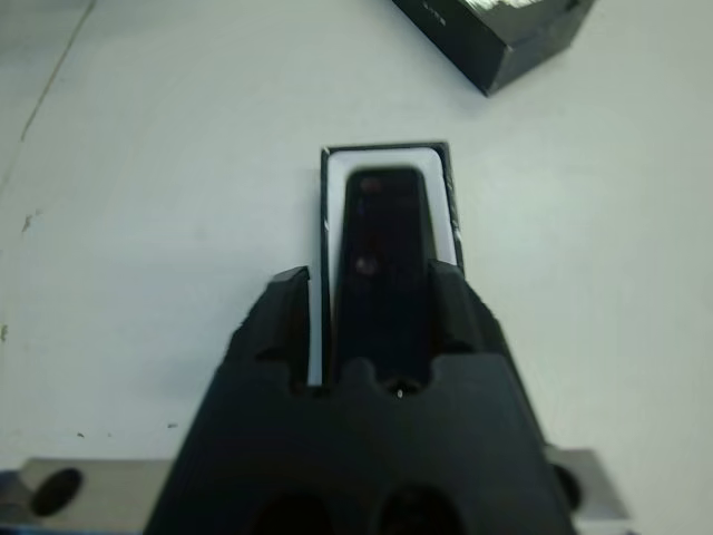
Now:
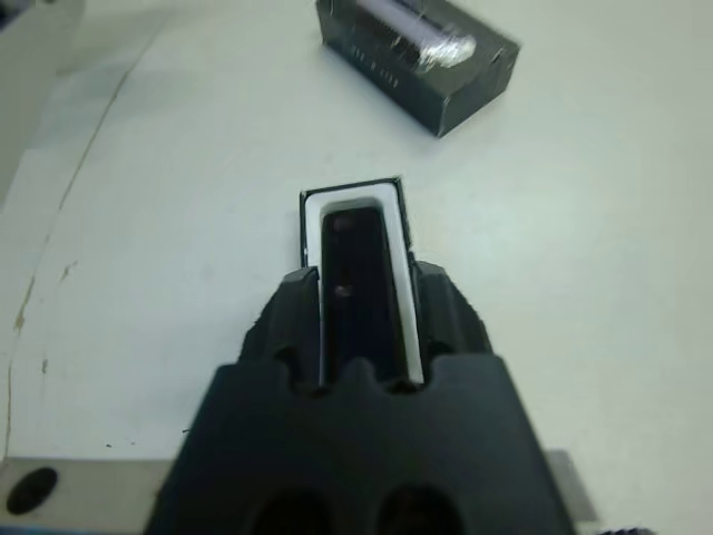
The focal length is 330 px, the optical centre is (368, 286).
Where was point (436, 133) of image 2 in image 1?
[485, 89]
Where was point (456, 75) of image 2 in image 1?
[523, 19]
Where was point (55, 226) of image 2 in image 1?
[14, 164]
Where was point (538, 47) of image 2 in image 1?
[605, 2]
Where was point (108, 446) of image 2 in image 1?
[81, 435]
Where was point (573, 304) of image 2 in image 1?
[625, 308]
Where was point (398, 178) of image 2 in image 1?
[443, 145]
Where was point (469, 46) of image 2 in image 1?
out of view
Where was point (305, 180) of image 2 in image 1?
[325, 131]
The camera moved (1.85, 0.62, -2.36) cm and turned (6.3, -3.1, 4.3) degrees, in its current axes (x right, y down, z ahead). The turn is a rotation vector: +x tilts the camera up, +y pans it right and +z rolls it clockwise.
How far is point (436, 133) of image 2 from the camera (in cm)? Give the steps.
Same point in image 1: (485, 89)
Lens distortion: small
With the camera's turn undone = (485, 89) rotated by (-6.3, 3.1, -4.3) degrees = (485, 124)
Parallax in x = 485 - 436 = 49 px
Pixels from centre = 485 - 368 = 117 px
Depth = (focal length · move right - pixels from centre · move ahead) / parallax = (330 · 1.85 - 117 · (-2.36)) / 49 = (610.5 - (-276.12)) / 49 = 886.62 / 49 = 18.1 cm
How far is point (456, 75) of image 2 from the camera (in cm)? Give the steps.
Same point in image 1: (523, 19)
Lens distortion: small
With the camera's turn undone = (523, 19) rotated by (-6.3, 3.1, -4.3) degrees = (514, 58)
Parallax in x = 514 - 456 = 58 px
Pixels from centre = 514 - 368 = 146 px
Depth = (focal length · move right - pixels from centre · move ahead) / parallax = (330 · 1.85 - 146 · (-2.36)) / 58 = (610.5 - (-344.56)) / 58 = 955.06 / 58 = 16.5 cm
